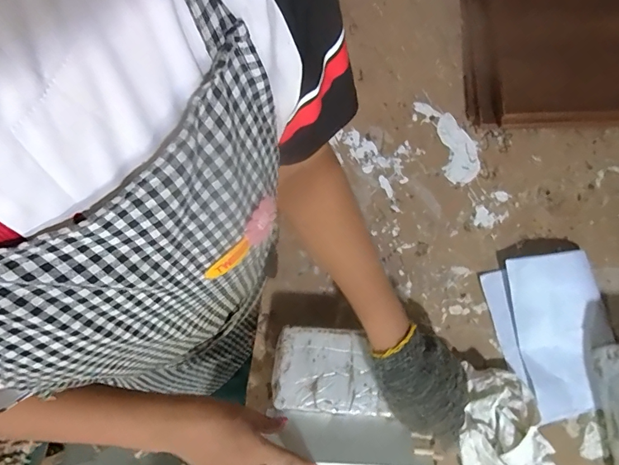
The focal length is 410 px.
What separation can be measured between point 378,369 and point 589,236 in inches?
15.75

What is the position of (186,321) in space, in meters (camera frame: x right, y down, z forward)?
(-0.104, 0.076, 0.341)

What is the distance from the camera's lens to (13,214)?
18.3 centimetres

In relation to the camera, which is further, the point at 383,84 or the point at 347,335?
the point at 383,84

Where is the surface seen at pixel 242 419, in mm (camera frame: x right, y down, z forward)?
(-69, 194, 412)

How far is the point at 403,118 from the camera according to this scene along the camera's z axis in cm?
65.3

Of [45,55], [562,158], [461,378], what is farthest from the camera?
[562,158]

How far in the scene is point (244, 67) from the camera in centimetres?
24.4

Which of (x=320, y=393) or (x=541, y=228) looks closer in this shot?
(x=320, y=393)

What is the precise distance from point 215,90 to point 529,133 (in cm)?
57.0

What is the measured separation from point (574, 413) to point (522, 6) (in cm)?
61.6

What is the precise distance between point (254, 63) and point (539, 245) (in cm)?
52.3

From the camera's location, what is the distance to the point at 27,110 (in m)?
0.168

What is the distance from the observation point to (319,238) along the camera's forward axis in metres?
0.448

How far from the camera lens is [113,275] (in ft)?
0.782

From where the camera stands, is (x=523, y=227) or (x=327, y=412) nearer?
(x=327, y=412)

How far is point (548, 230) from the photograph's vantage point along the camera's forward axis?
60.1 cm

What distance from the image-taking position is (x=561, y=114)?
60.1 cm

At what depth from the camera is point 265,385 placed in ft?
1.748

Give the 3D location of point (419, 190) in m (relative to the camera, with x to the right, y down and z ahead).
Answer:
(0.164, -0.061, 0.615)

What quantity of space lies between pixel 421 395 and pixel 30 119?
406mm

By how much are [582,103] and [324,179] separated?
43.3 centimetres

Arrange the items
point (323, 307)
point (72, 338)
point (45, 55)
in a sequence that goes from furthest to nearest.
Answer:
1. point (323, 307)
2. point (72, 338)
3. point (45, 55)
